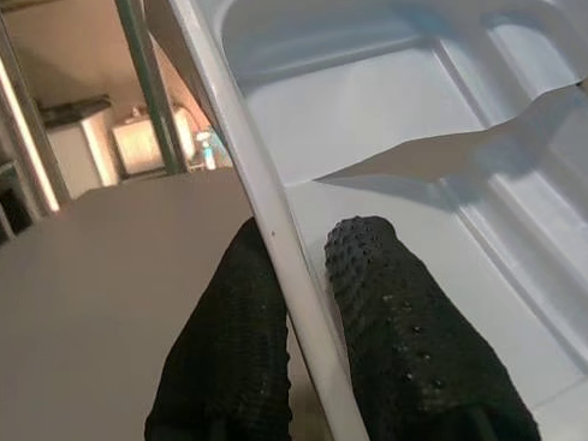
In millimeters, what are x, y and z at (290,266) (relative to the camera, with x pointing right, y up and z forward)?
(-1, -7, 77)

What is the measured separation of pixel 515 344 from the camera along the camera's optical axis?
128mm

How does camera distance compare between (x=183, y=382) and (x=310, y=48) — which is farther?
(x=310, y=48)

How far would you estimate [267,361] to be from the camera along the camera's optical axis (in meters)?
0.063

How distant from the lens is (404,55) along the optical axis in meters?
0.155

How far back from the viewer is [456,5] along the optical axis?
163 millimetres

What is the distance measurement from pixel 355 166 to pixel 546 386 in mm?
75

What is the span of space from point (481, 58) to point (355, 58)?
0.046m

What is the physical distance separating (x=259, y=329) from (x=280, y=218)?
21 millimetres

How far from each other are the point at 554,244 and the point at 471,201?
2.7 cm

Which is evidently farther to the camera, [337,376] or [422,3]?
[422,3]

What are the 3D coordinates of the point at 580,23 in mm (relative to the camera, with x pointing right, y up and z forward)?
(94, 65, 159)

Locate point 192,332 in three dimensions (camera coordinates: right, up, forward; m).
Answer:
(-0.014, -0.016, 0.067)

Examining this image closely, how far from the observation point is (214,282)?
7.4 cm

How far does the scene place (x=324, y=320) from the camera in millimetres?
76

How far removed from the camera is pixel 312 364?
0.073m

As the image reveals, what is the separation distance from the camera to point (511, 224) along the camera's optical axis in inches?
5.89

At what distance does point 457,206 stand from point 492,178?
0.015 meters

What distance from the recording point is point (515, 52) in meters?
0.160

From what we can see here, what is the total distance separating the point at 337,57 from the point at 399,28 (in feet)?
0.085

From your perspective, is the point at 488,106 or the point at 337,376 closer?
the point at 337,376
